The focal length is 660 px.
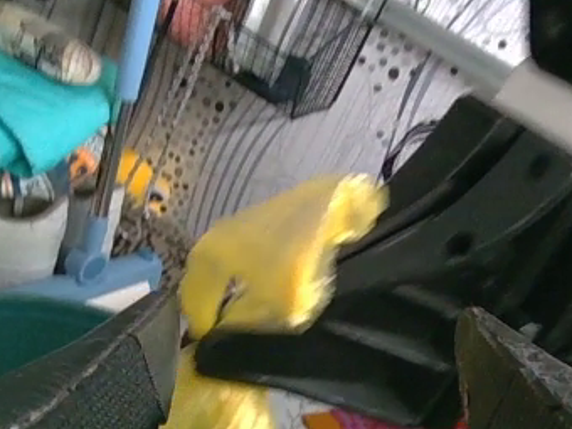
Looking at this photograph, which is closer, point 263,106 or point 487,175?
point 487,175

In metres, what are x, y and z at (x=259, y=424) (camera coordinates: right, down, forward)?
(-0.007, 0.060, 0.184)

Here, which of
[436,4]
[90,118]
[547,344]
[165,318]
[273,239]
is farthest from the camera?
[436,4]

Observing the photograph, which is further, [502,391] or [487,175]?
[487,175]

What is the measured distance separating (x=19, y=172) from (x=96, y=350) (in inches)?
19.87

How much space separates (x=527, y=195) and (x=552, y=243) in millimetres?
18

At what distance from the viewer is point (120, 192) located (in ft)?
2.511

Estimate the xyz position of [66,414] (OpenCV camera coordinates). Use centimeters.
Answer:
(-2.9, 2.6, 8.6)

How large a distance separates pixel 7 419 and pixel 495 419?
3.04 inches

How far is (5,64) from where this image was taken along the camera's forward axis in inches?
23.98

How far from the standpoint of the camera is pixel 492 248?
18.5cm

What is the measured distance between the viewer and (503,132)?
0.202 metres

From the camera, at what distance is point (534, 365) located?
102 mm

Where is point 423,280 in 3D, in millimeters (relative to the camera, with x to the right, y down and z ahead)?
(40, 19, 187)

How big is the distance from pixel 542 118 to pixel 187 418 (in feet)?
0.484

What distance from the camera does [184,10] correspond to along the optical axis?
74.7 cm

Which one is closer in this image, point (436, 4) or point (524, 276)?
point (524, 276)

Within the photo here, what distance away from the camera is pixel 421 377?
0.666 feet

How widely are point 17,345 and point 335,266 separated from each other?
255mm

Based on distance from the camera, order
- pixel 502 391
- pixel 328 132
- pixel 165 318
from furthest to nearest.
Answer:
pixel 328 132, pixel 165 318, pixel 502 391

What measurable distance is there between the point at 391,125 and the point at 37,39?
0.438 m

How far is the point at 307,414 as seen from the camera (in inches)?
30.96

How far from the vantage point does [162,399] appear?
0.136 metres
